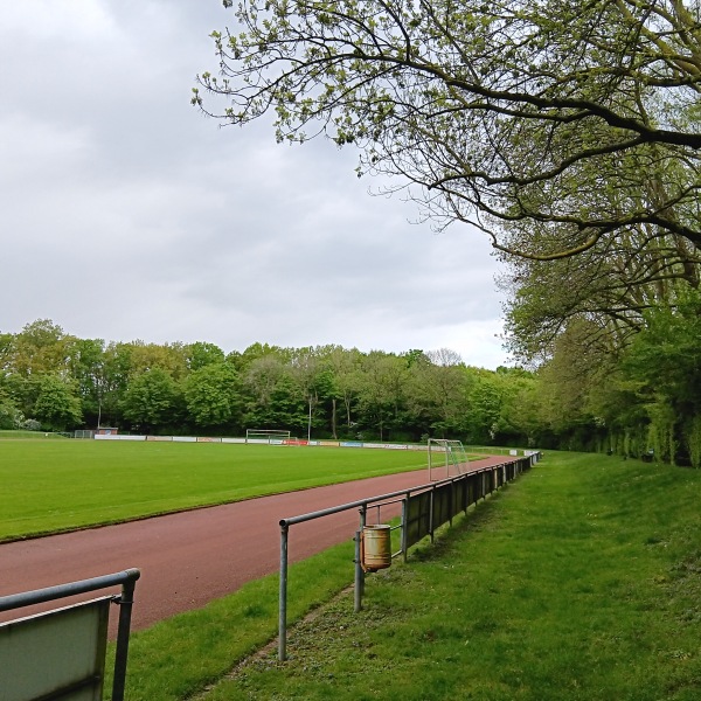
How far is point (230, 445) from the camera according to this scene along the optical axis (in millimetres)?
71062

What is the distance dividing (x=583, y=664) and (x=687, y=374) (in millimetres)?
12461

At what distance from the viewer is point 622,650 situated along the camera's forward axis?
5.82 m

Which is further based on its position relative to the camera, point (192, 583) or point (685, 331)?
point (685, 331)

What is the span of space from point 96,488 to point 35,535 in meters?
8.75

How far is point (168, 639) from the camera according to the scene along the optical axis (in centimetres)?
628

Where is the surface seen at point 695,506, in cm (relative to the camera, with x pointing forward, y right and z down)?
(1313, 718, 324)

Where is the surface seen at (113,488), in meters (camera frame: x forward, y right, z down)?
(21.20, -7.94, 4.65)

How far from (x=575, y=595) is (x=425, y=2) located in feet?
23.5

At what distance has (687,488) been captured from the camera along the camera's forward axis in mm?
15445

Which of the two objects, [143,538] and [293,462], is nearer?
[143,538]

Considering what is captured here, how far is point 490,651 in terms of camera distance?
228 inches

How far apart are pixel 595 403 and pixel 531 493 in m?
10.8

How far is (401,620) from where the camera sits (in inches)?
267

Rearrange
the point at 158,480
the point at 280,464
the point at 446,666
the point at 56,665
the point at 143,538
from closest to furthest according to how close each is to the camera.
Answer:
the point at 56,665 → the point at 446,666 → the point at 143,538 → the point at 158,480 → the point at 280,464

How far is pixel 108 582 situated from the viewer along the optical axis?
3090 millimetres

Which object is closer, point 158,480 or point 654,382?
point 654,382

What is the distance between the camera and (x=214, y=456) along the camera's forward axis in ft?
143

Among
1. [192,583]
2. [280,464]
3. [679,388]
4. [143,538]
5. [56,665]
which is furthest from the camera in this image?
[280,464]

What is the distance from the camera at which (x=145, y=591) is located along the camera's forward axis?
861 cm

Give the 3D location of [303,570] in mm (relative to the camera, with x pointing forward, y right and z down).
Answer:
(9320, -698, 3249)

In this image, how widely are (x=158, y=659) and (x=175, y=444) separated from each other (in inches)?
2629

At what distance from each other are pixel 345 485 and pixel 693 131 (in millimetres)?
16514
